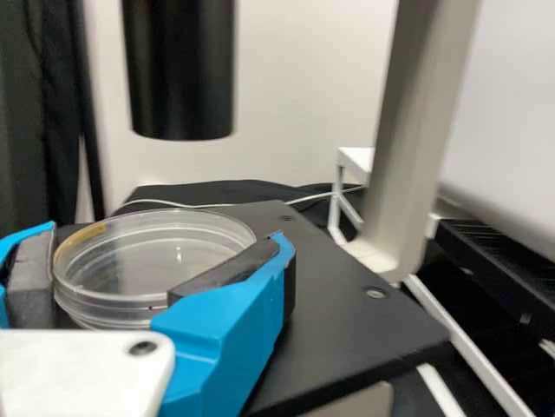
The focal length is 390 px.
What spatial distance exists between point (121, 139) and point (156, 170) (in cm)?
9.4

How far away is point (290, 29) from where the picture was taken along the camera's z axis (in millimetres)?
781

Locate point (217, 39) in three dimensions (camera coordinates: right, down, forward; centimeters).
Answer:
(-2.1, -6.0, 14.2)

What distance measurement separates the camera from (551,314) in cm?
23.7

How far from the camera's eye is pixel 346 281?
20.6 centimetres

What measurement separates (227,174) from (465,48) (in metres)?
0.702

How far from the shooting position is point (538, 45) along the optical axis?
259mm

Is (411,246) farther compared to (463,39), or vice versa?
(411,246)

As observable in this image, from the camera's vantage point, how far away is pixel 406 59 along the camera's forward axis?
21.2cm

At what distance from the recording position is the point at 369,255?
25.4 centimetres

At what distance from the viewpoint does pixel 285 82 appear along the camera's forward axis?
815 millimetres

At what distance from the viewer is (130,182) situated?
0.853m

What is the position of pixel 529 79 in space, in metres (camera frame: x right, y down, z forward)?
(0.173, -0.085, 0.265)

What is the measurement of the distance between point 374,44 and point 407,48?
0.673 m

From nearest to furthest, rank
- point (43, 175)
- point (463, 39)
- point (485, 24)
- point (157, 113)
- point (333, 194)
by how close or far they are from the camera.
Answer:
point (157, 113)
point (463, 39)
point (485, 24)
point (333, 194)
point (43, 175)

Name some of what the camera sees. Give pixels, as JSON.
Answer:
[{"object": "screw", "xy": [143, 348]}]

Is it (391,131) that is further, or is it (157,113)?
(391,131)

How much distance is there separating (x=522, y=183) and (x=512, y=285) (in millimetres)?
70
